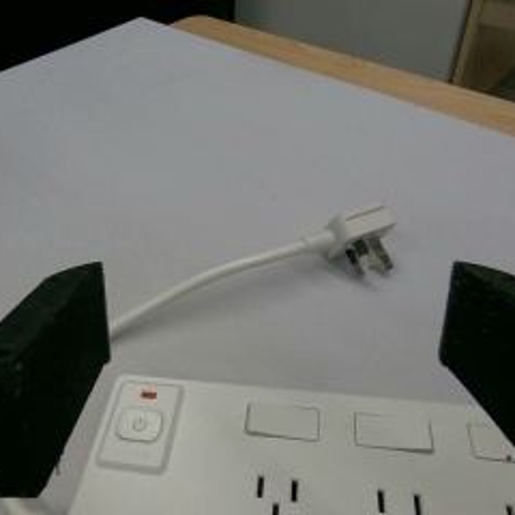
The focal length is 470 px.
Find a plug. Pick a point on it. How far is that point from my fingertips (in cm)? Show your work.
Where the fingertips would meet: at (270, 284), depth ≈ 11.2 cm
Plug: at (359, 226), depth ≈ 25.9 cm
Ahead = object depth - fingertip depth = 25.9 - 11.2 = 14.7 cm
Right of the fingertips ≈ 6.1 cm
Down from the fingertips ≈ -2.4 cm
Straight-line distance = sqrt(ahead^2 + right^2 + down^2) = sqrt(14.7^2 + 6.1^2 + (-2.4)^2) = 16.1 cm
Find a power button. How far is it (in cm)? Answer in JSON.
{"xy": [140, 421], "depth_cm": 19.2}
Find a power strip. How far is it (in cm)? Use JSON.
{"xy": [209, 447], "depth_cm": 18.5}
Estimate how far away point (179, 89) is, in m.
0.468
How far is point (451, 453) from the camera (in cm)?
17.6
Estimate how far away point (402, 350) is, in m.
0.237
